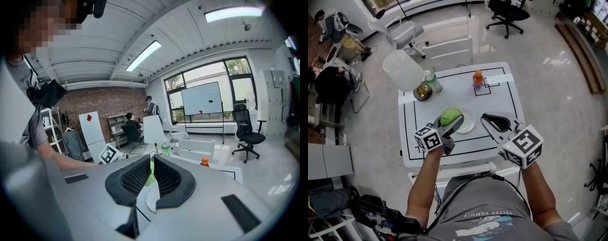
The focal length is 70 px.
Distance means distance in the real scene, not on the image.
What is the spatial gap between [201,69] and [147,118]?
3145 mm

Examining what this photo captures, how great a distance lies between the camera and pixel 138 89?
3.575 m

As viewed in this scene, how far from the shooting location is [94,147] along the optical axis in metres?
1.629

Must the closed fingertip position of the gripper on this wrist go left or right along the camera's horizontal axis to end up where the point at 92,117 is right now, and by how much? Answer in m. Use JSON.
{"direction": "left", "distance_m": 1.605}

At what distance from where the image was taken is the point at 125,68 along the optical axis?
210.4 centimetres

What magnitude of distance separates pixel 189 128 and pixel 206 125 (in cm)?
67.2

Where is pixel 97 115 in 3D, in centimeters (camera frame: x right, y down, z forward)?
(-151.4, -14.2, 173.8)

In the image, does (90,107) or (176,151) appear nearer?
(176,151)

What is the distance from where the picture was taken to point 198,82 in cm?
226.4

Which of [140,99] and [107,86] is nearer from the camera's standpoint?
[107,86]

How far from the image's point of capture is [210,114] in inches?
88.49

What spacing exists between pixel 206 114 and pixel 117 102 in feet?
11.955

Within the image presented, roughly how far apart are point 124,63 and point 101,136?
236.7 cm

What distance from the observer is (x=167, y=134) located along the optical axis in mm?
3401

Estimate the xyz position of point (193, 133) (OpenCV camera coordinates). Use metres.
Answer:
(1.681, 0.504, 2.511)

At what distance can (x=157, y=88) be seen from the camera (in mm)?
3327

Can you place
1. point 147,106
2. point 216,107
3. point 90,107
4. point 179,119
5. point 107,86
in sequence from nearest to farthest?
point 216,107
point 90,107
point 107,86
point 179,119
point 147,106

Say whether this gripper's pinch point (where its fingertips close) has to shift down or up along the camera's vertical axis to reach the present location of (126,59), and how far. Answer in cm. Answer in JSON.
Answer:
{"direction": "up", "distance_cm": 189.3}

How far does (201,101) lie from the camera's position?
1844mm

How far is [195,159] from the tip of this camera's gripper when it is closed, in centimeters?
80.7

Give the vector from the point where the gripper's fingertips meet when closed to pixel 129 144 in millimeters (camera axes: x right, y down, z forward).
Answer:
(-848, 935, 2649)

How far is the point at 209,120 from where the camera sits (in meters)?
2.310

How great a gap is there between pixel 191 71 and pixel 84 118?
4.008m

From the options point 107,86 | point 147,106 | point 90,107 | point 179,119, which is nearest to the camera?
point 90,107

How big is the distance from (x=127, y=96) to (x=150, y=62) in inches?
68.83

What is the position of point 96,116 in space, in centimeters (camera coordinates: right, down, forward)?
(-153.1, -11.5, 171.7)

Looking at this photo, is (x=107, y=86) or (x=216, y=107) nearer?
(x=216, y=107)
